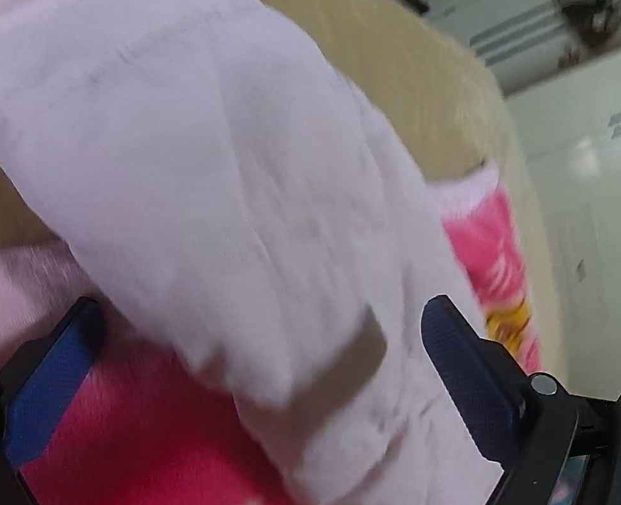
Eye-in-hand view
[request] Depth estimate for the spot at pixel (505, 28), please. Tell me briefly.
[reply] The spot at pixel (505, 28) has a depth from the camera of 2.391 m.
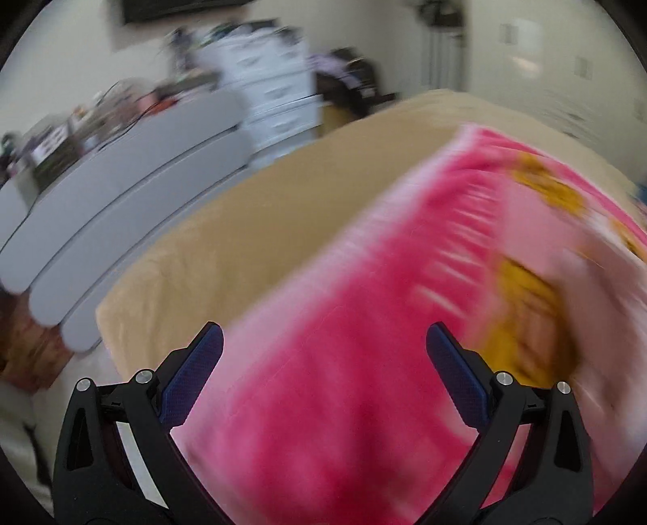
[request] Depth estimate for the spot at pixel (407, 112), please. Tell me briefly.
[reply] The spot at pixel (407, 112) has a depth from the camera of 0.666 m.
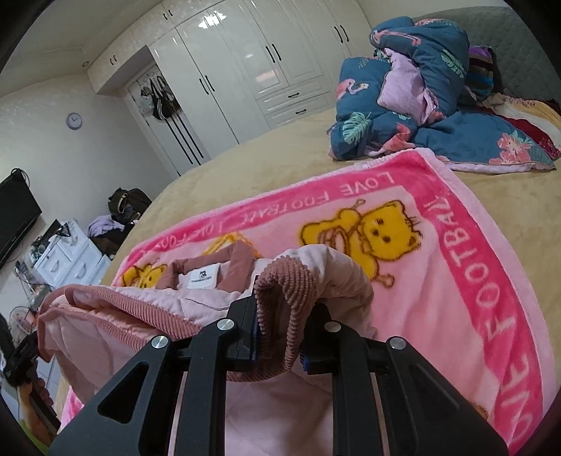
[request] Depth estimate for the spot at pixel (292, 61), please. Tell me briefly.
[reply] The spot at pixel (292, 61) has a depth from the camera of 1.772 m.
